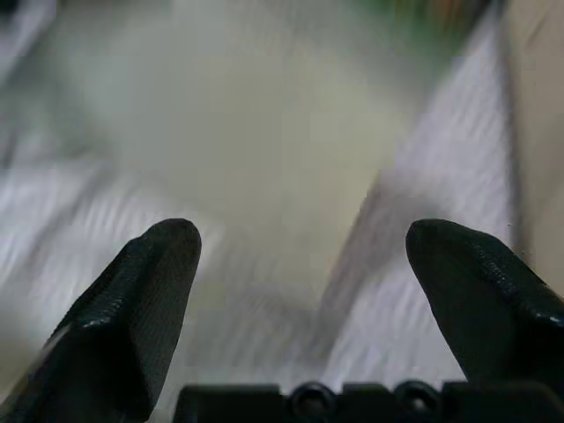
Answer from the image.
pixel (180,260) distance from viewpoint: 8.6cm
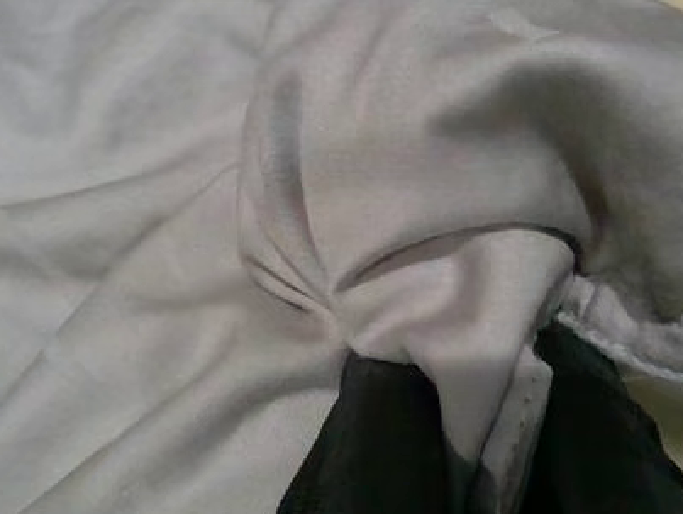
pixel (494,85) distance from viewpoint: 7.4cm
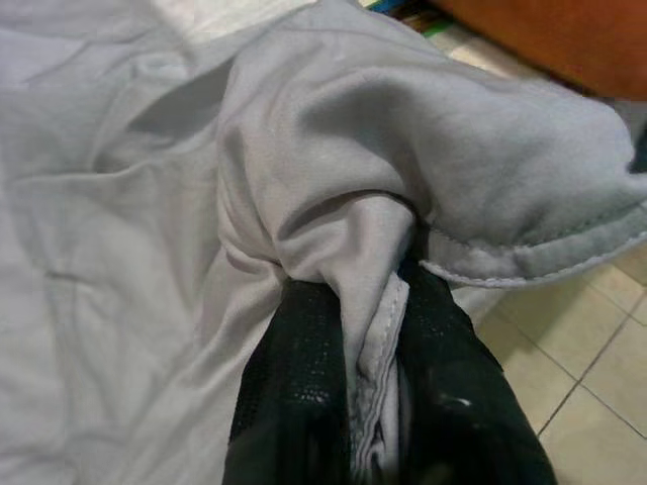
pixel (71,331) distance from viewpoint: 22.7cm
